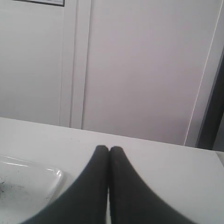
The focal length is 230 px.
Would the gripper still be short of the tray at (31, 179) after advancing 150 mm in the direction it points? yes
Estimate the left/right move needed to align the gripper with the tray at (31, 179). 167 mm to the left
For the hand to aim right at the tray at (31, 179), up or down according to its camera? down
